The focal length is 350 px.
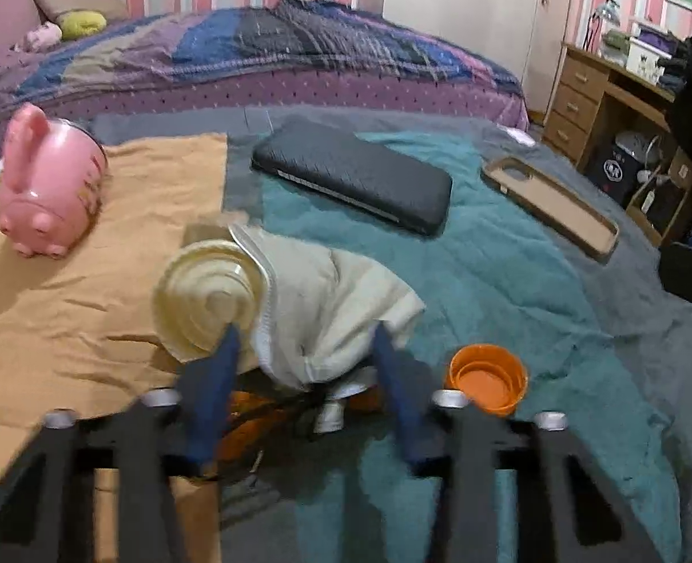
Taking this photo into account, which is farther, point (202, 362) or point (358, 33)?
point (358, 33)

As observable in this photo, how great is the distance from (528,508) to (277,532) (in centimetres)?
9.0

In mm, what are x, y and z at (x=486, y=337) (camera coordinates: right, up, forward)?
(78, -32, 184)

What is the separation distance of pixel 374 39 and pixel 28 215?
3.073 feet

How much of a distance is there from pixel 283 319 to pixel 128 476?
7.5 cm

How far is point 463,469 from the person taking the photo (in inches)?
2.37

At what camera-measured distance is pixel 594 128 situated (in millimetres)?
1519

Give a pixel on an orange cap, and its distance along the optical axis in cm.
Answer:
(486, 378), 16.2 cm

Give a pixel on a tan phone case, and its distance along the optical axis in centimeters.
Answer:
(550, 207), 28.6 centimeters

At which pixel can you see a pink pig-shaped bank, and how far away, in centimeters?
[47, 183], 14.2 centimeters

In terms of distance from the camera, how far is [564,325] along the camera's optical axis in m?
0.20

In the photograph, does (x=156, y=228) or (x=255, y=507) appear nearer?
(x=255, y=507)

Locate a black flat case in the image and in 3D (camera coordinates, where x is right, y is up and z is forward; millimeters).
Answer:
(355, 175), at (8, 77, 252)

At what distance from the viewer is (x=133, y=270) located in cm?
17.6

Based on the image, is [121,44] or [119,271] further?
[121,44]

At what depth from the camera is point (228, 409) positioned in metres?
0.09

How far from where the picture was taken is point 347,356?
12.0 centimetres

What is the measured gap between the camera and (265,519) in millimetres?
108

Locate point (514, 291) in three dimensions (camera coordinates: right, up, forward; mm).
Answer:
(110, -9, 212)

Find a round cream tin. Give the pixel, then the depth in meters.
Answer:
(206, 298), 0.149 meters

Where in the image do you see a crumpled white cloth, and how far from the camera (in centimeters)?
(333, 293), 14.1 centimeters

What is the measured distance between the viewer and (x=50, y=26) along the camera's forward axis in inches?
32.74

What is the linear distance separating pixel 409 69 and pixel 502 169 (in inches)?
22.20
